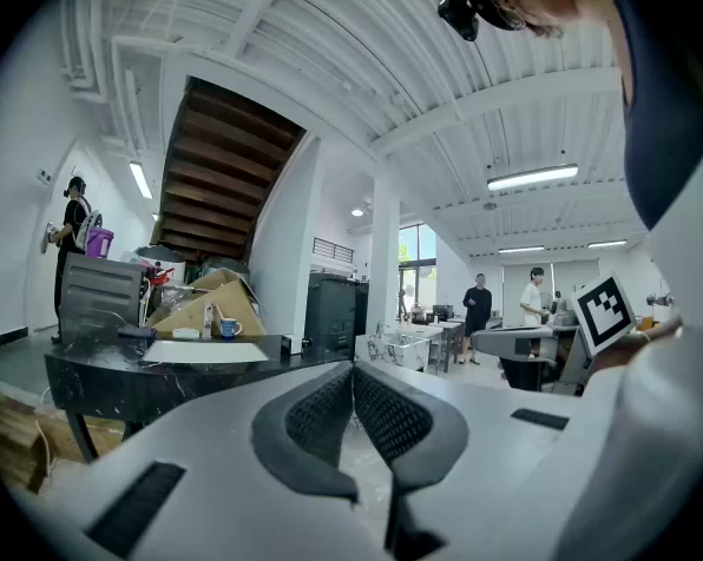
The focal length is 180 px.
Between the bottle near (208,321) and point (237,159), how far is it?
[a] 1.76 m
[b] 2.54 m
[a] 1.76 m
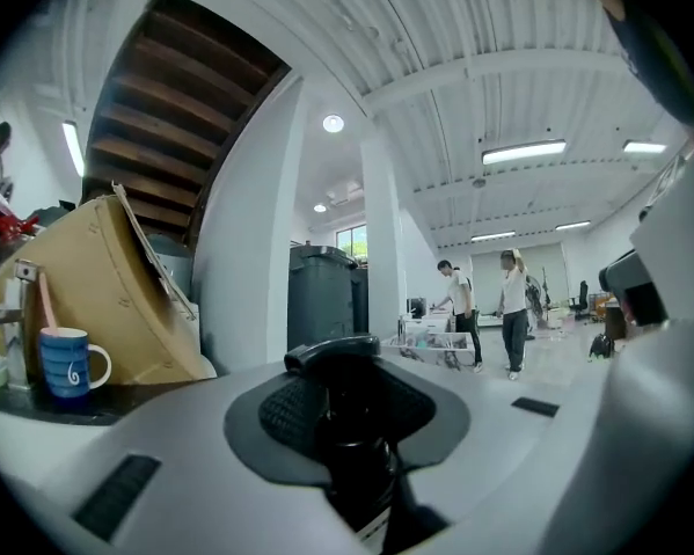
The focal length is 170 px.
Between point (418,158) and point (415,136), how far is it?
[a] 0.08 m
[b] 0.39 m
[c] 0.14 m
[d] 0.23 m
[b] 0.39 m
